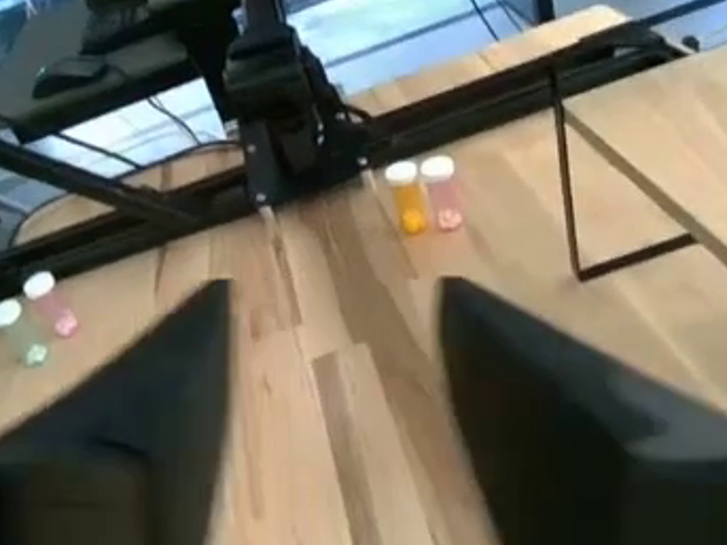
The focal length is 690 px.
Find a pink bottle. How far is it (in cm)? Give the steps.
Position in the image: (47, 304)
Edge pixels: (32, 274), (66, 338)
Size in the image = √((66 − 32)² + (338 − 274)²) = 72 px
Real size ≈ 6.7 cm
Distance from the camera = focal length × real size ÷ size in the image = 690 × 6.7 ÷ 72 = 64.2 cm
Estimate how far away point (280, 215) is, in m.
0.68
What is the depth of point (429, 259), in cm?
56.2
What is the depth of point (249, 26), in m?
0.64
